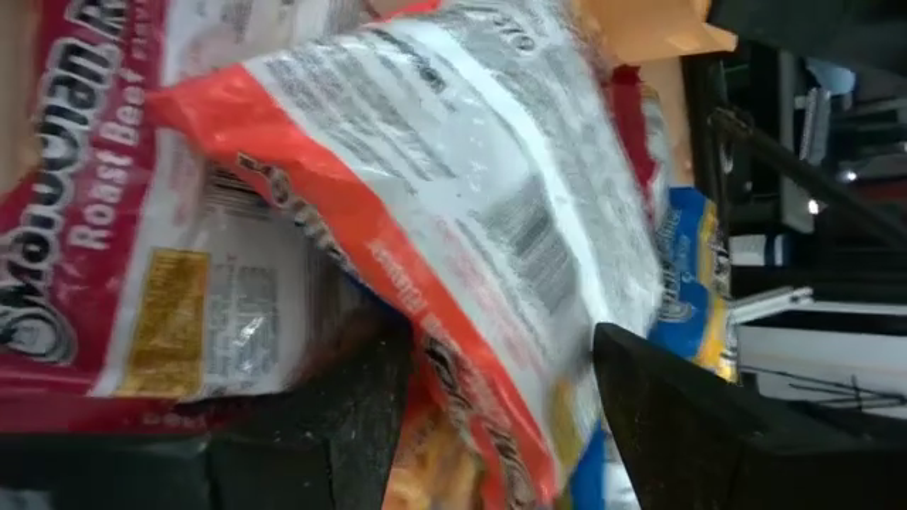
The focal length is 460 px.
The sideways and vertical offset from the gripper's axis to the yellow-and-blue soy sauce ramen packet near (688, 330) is 69 mm to the right and 21 mm down.
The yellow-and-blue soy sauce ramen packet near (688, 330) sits 85 mm from the gripper's fingertips.
